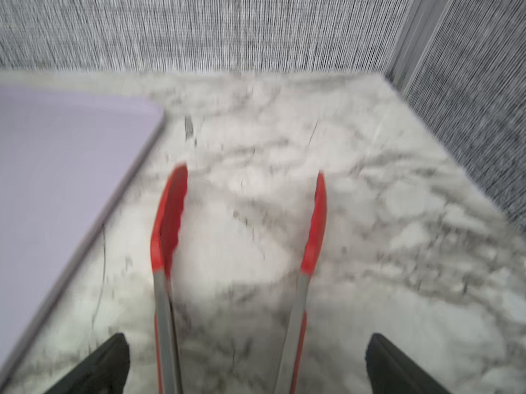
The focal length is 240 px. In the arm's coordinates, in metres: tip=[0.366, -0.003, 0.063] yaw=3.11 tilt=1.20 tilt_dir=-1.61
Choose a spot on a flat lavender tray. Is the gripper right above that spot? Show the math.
Flat lavender tray: pixel (4, 207)
Going straight down, the gripper lands at: (243, 378)
Error right in the image: about -0.199 m
Error up in the image: about 0.112 m
Image right, in the arm's axes = (cos(yaw), sin(yaw)) = (cos(3.11), sin(3.11)) = (-1.000, 0.032)
Image up, in the arm's axes = (-sin(yaw), cos(yaw)) = (-0.032, -1.000)
Move = error right * image right + error up * image up = -0.199 * (-1.000, 0.032) + 0.112 * (-0.032, -1.000) = (0.195, -0.118) m
New position = tip + move = (0.366, -0.003) + (0.195, -0.118) = (0.561, -0.121) m
Distance to move = sqrt(0.195^2 + (-0.118)^2) = 0.228 m
Lined up (within 0.02 m)? 0.228 >= 0.02, so no
